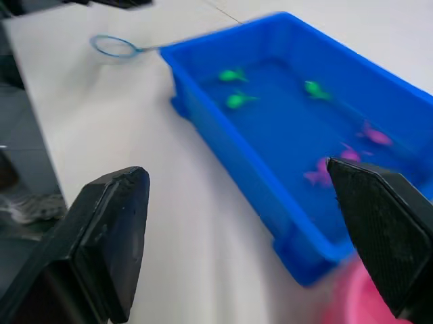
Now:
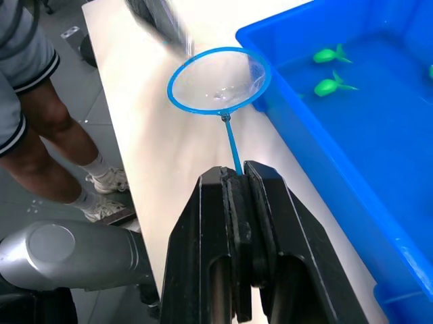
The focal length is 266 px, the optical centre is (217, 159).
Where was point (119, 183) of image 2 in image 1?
[44, 211]
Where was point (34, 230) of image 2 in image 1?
out of view
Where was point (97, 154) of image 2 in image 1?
[16, 180]
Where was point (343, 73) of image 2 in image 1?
[246, 89]
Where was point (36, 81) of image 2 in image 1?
out of view
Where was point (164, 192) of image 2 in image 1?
hidden
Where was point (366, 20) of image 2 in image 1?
[262, 50]
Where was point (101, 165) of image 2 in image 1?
[21, 191]
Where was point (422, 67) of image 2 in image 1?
[302, 85]
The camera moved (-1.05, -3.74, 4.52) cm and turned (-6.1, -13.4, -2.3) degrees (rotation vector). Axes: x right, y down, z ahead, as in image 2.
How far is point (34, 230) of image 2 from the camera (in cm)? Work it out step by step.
Same point in image 1: out of view, so can't triangulate
Depth by eye ≈ 33.5 cm
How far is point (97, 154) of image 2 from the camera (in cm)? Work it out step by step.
Same point in image 1: (16, 180)
Lens distortion: small
Corrected for the turn = (16, 180) rotated by (6.1, 13.4, 2.3) degrees = (100, 145)
Disparity in y = 145 − 154 = -9 px, too small to triangulate
Depth by eye ≈ 97.0 cm
